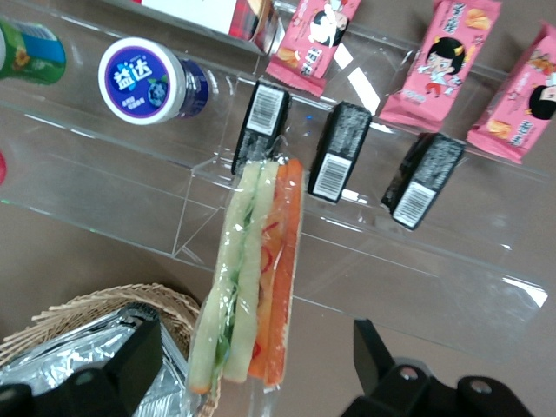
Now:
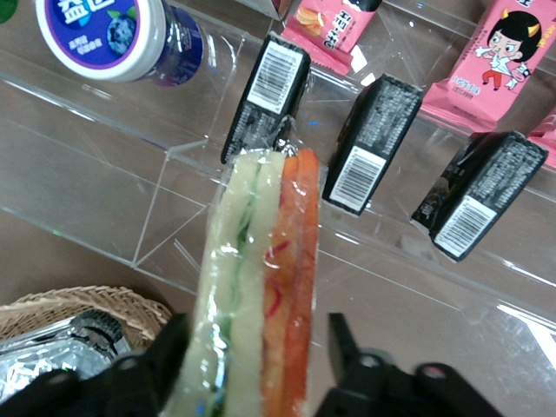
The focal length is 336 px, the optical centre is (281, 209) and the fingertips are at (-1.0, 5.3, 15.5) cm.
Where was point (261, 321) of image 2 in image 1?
[259, 274]
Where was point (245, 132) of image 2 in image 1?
[247, 150]
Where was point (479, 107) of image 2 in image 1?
[427, 111]
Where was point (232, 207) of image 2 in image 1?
[240, 200]
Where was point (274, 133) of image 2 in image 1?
[268, 149]
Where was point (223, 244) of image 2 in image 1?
[234, 225]
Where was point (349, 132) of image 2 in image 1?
[323, 143]
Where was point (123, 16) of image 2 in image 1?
[158, 81]
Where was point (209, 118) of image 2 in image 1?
[217, 139]
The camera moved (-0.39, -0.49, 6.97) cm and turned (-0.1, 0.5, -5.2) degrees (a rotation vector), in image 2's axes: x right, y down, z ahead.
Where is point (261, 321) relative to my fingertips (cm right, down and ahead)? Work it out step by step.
Same point in image 1: (259, 274)
Lens distortion: small
With the camera's turn undone = (259, 274) rotated by (0.1, -0.5, 5.2) degrees = (250, 271)
Shift in y = 271 - 321 = -50 px
Pixels from centre = 271 - 209 = 62 px
Depth = (focal length · move down - pixels from centre · move ahead) / shift = (336 · (-0.49) - 62 · 6.97) / (-50) = (-164.64 - 432.14) / (-50) = -596.78 / (-50) = 11.9 cm
Right of the camera = (x - centre x) · depth / focal length = (261 - 281) · 11.9 / 336 = -0.7 cm
Down from the camera = (y - centre y) · depth / focal length = (321 - 209) · 11.9 / 336 = 4.0 cm
From the fingertips = (right, down, depth) - fingertips = (-0.7, 4.0, 11.9) - (-1.0, 5.3, 15.5) = (0.3, -1.3, -3.6) cm
Between the fingers? maybe
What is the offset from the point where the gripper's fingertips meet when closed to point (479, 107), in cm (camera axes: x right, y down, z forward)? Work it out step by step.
Same point in image 1: (427, 111)
Lens distortion: small
With the camera's turn undone = (427, 111) rotated by (0.1, -0.5, 5.2) degrees = (432, 124)
Shift in x = 432 - 479 = -47 px
Pixels from centre = 432 - 281 = 151 px
Depth = (focal length · move right - pixels from centre · move ahead) / shift = (336 · (-0.39) - 151 · 6.97) / (-47) = (-131.04 - 1052.47) / (-47) = -1183.51 / (-47) = 25.2 cm
Right of the camera ≈ 15.1 cm
Down from the camera ≈ -7.7 cm
From the fingertips = (right, down, depth) - fingertips = (15.1, -7.7, 25.2) - (-1.0, 5.3, 15.5) = (16.1, -13.0, 9.7) cm
Between the fingers? no
